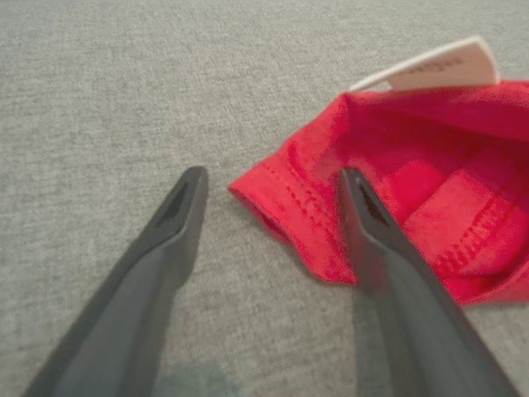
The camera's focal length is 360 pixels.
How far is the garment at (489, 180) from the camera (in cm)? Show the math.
Actual size ≈ 4.9 cm
Edges: (476, 301), (500, 84)
Apparent size = √((500 - 476)² + (301 - 84)²) = 218 px
Distance = focal length × actual size / apparent size = 360 × 4.9 / 218 = 8.1 cm
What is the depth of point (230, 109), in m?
0.115
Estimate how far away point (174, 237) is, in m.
0.077
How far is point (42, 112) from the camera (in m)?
0.105
